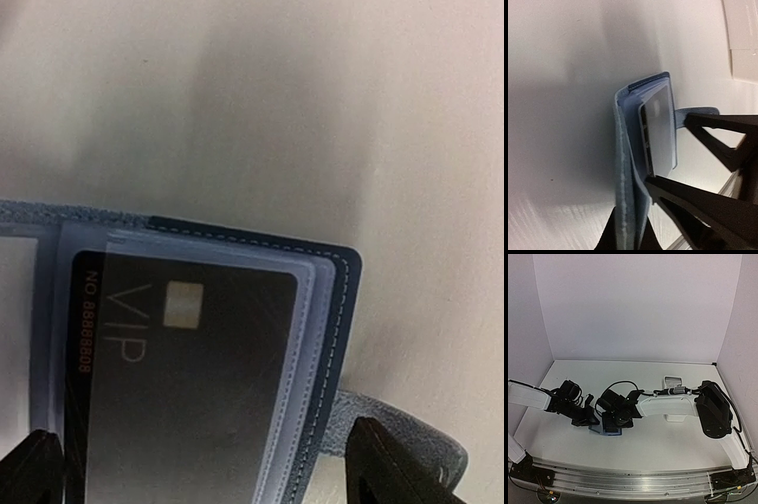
Q: Let me check the distance from the black credit card at (183, 400) to the card holder at (332, 318). Report lengths in millimeters. A rough figure will do. Leave out the unit.
A: 46
Q: The black credit card at (183, 400): more than 43 millimetres from the lens or not? Reply YES or NO.
A: YES
Q: Could you tell me how far apart point (457, 76) and point (3, 9) really are in millimeters? A rough figure will do. Leave out the unit.
A: 174
